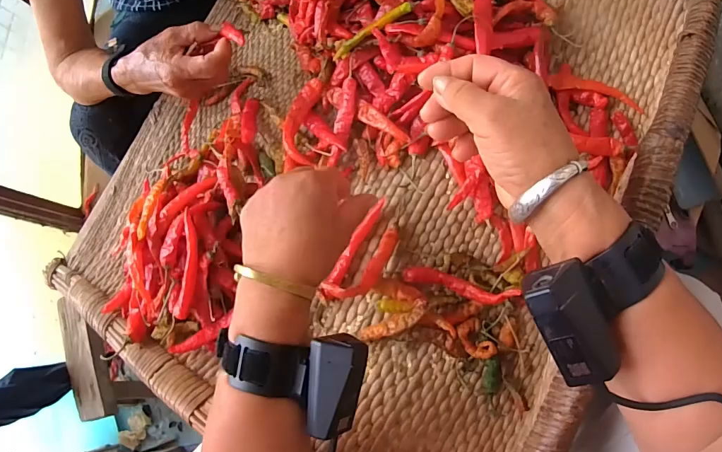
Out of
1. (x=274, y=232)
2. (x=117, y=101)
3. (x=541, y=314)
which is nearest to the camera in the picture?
(x=541, y=314)

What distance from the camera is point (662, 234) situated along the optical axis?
0.485 m

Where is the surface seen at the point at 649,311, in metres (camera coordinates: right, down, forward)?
(0.155, 0.046, 0.194)

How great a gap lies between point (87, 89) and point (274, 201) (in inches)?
14.53

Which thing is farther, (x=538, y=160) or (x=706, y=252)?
(x=706, y=252)

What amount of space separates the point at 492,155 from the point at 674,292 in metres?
0.129

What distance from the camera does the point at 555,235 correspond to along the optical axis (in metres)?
0.221

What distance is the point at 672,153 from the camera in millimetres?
248

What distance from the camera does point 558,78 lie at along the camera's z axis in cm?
37.5

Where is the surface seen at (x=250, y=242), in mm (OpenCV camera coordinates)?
(-78, 11, 301)

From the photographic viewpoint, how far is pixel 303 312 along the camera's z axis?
0.280m

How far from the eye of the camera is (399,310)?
38.5cm

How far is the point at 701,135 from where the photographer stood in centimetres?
47.7

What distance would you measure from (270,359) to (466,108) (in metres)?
0.194

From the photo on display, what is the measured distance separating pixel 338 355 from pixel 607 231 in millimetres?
174

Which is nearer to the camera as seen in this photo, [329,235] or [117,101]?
[329,235]

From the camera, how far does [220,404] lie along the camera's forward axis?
0.267 meters

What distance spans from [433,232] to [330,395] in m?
0.192

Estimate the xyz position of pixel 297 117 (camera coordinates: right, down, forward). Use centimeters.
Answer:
(-6.6, -11.0, 43.4)

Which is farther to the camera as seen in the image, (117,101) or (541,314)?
(117,101)

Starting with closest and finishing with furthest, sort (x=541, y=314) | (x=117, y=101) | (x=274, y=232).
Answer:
(x=541, y=314), (x=274, y=232), (x=117, y=101)

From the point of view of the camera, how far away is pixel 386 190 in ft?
1.369

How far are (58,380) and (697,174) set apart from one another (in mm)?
1241
